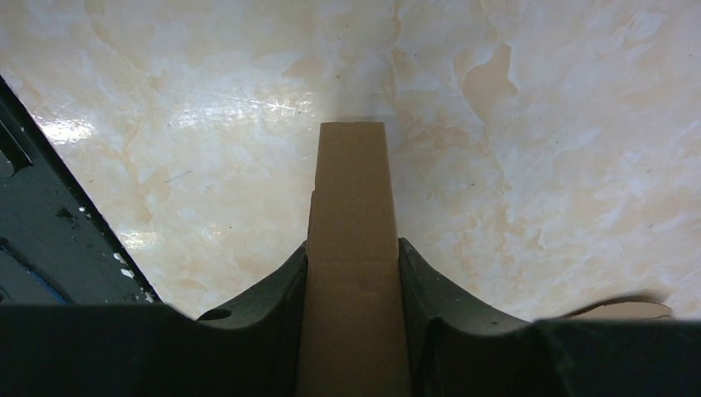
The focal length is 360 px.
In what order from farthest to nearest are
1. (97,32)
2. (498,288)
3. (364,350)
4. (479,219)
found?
(498,288) → (479,219) → (97,32) → (364,350)

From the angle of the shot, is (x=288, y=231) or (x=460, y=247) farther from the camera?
(x=460, y=247)

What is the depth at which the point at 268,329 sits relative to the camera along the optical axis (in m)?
0.068

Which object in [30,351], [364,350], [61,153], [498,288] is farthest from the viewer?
[498,288]

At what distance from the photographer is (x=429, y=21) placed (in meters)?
0.171

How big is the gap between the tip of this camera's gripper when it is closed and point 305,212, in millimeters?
100

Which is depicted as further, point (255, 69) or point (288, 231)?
point (288, 231)

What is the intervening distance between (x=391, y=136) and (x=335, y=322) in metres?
0.129

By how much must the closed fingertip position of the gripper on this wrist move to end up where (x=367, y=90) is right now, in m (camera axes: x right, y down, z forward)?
(0.006, -0.077, 0.041)

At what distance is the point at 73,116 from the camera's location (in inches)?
7.32

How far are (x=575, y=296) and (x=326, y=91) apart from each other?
12.15 inches

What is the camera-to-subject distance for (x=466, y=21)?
0.172m

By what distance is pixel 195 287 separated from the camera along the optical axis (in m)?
0.283

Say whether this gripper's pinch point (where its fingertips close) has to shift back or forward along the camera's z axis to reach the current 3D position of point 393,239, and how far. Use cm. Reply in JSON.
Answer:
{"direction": "back", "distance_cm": 2.2}

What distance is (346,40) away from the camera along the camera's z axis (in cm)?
17.3

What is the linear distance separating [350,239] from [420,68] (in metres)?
0.107

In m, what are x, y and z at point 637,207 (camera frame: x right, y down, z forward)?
(0.212, 0.006, 0.265)

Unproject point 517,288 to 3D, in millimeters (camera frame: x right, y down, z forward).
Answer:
(146, 81, 321)

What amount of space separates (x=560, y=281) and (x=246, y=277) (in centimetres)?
27.3

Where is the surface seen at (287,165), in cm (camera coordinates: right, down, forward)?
(-4.2, -2.0, 21.7)

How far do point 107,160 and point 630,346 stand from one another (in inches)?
9.59

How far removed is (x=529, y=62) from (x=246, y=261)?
22.6 cm

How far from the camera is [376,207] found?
136mm

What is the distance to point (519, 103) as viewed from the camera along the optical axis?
20.2 centimetres

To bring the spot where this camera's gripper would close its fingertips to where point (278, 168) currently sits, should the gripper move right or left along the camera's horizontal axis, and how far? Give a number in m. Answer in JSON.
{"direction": "left", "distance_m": 0.047}

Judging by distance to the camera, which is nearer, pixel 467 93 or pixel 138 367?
pixel 138 367

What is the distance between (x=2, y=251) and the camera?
0.233 meters
